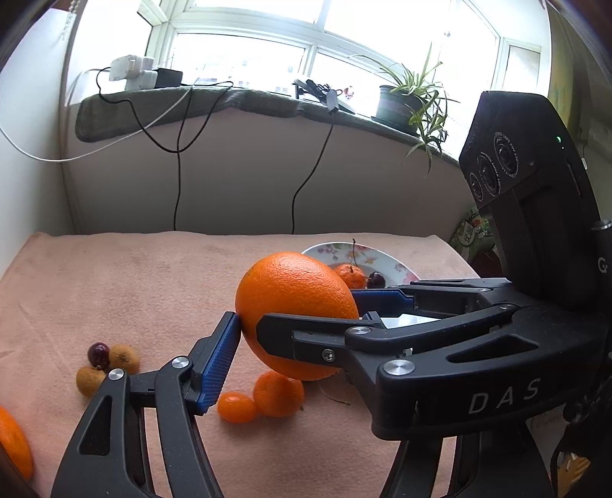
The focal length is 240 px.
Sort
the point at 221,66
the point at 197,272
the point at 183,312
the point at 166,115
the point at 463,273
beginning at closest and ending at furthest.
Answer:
the point at 183,312 → the point at 197,272 → the point at 166,115 → the point at 463,273 → the point at 221,66

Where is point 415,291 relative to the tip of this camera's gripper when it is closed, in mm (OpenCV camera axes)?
(71, -12, 2)

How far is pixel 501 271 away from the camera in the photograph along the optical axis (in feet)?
2.005

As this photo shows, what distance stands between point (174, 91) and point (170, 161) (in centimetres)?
12.4

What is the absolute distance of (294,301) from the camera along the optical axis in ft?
0.341

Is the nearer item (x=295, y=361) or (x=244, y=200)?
(x=295, y=361)

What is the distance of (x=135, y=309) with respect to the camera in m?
0.182

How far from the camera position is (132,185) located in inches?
13.13

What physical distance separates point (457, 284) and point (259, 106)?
1.259 feet

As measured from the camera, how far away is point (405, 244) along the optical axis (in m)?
0.416

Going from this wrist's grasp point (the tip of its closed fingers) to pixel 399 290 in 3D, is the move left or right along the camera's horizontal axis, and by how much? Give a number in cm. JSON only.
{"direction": "right", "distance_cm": 6.1}

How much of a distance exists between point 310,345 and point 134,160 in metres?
0.423

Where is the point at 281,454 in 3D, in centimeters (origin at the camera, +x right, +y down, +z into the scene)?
(-1.4, 14.0, 12.1)

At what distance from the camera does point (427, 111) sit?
15.11 inches

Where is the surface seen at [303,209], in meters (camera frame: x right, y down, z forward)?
(0.005, -0.094, 0.487)

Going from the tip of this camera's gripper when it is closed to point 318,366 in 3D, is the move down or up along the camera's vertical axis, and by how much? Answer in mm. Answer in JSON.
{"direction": "down", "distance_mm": 19}

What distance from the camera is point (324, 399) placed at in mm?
166

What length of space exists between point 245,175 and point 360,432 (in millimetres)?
411

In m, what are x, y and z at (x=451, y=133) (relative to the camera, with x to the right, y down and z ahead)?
(1.176, -0.952, 1.382)

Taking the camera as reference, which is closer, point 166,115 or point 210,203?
point 166,115

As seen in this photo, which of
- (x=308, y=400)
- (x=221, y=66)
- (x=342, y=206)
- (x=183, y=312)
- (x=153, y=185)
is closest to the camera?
(x=308, y=400)

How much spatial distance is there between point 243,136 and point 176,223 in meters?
0.205

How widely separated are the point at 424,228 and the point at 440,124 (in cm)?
39.4

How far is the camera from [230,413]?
128 millimetres

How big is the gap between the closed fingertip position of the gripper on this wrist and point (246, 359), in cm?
8.7

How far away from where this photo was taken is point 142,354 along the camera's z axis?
0.152m

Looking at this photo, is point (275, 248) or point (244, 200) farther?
point (244, 200)
